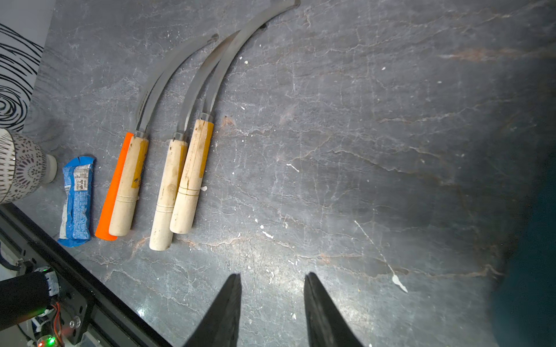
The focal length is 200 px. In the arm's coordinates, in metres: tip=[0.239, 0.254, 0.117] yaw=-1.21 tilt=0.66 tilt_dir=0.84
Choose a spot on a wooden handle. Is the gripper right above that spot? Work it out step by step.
Wooden handle: pixel (195, 160)
Going straight down, the gripper lands at: (310, 239)
Error right in the picture ≈ -0.128 m
Error up in the picture ≈ 0.076 m
Picture right, in the arm's axes = (cos(yaw), sin(yaw)) = (cos(-1.21), sin(-1.21)) = (0.353, -0.936)
Picture up, in the arm's axes = (-sin(yaw), cos(yaw)) = (0.936, 0.353)
Move = error right × picture right + error up × picture up = -0.128 × (0.353, -0.936) + 0.076 × (0.936, 0.353) = (0.026, 0.147) m
Goal = tip + move = (0.239, 0.254) + (0.026, 0.147) = (0.265, 0.401) m
Distance to move = √(0.026² + 0.147²) = 0.149 m
Lined up (within 0.02 m)? 0.149 ≥ 0.02, so no
